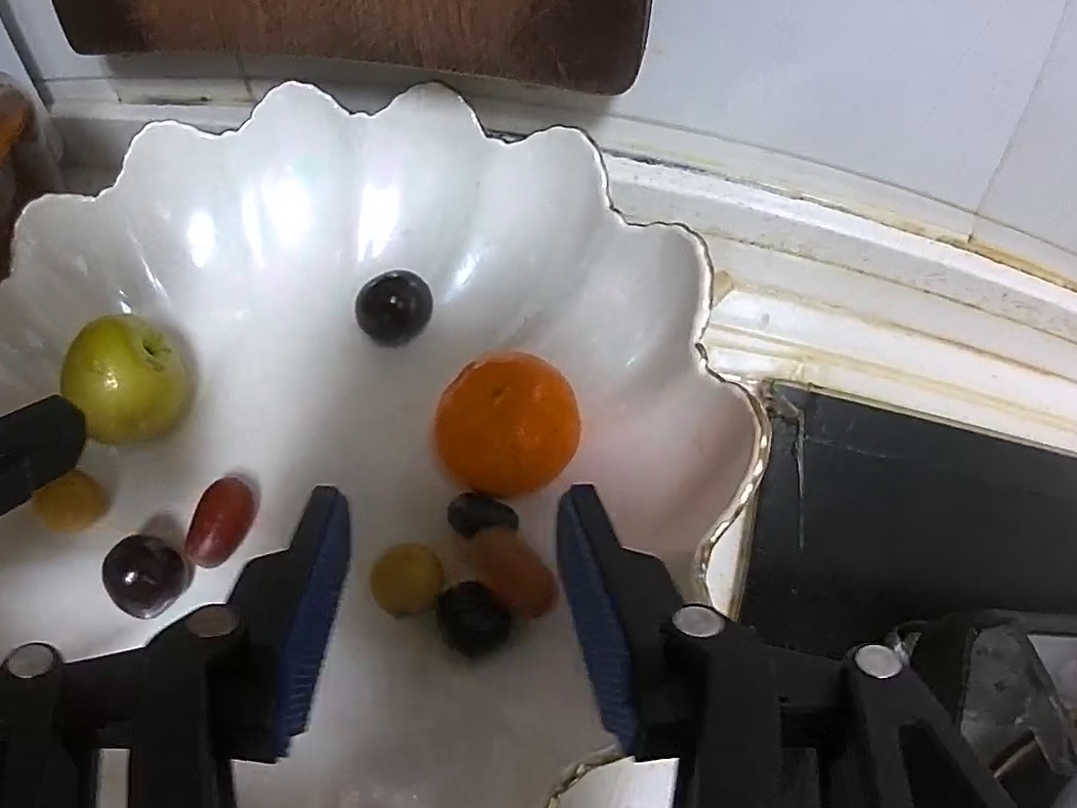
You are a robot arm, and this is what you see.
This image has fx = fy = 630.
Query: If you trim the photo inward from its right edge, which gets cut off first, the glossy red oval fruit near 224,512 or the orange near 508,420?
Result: the orange
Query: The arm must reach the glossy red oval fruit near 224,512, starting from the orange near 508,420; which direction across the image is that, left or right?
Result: left
